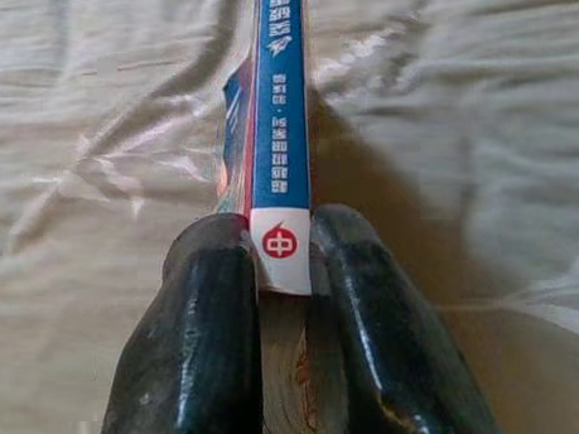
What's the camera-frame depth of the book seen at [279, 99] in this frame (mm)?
About 114 millimetres from the camera.
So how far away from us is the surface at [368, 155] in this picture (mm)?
That's 220 millimetres.
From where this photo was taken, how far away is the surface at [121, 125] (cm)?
26.3 centimetres from the camera.
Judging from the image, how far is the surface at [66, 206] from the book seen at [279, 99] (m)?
Roughly 0.174 metres in a straight line.
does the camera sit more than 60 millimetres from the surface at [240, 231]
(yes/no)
Yes
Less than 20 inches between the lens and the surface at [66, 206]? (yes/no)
Yes
